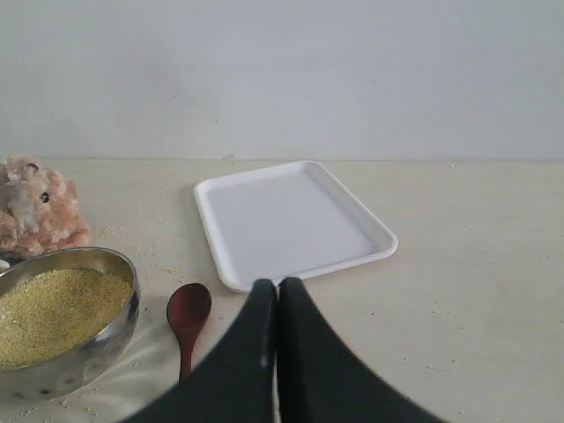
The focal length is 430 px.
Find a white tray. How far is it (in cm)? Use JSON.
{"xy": [280, 220], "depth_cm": 54.3}
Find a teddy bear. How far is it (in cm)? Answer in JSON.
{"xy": [41, 222], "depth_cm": 43.5}
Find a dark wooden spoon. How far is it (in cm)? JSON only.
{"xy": [189, 307], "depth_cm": 40.4}
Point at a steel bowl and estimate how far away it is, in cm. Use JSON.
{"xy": [54, 378], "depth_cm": 29.9}
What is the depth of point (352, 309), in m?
0.402
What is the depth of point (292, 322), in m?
0.092
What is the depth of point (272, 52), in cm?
61.3
